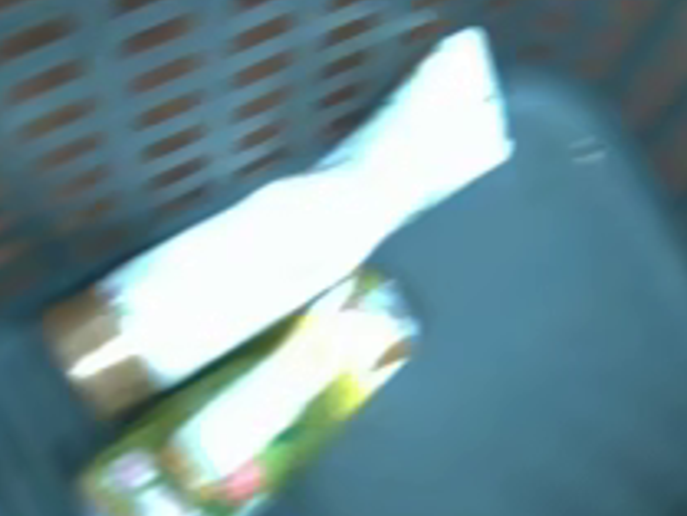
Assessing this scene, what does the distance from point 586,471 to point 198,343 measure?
0.177 meters

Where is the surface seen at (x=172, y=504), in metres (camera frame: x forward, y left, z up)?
(0.388, 0.060, -0.088)

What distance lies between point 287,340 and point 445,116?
0.392ft

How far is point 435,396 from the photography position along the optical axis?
0.461 m

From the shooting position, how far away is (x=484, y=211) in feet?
1.608

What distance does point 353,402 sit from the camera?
432 mm

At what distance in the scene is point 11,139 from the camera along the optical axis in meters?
0.345

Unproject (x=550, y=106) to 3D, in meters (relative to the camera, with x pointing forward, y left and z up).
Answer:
(0.505, -0.099, 0.071)

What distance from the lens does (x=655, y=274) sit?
1.607 feet

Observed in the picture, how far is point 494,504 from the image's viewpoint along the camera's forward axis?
0.449 meters

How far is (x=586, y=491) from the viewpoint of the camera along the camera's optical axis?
17.91 inches

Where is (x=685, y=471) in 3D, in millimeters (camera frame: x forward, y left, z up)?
(462, -155, -96)

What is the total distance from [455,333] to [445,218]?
5.3 centimetres

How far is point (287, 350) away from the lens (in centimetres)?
41.0

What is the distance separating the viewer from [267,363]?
0.407 metres

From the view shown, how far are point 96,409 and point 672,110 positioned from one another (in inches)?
10.51

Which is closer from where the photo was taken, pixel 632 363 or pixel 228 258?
pixel 228 258

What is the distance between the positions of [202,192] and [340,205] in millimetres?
54

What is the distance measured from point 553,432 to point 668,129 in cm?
14.3
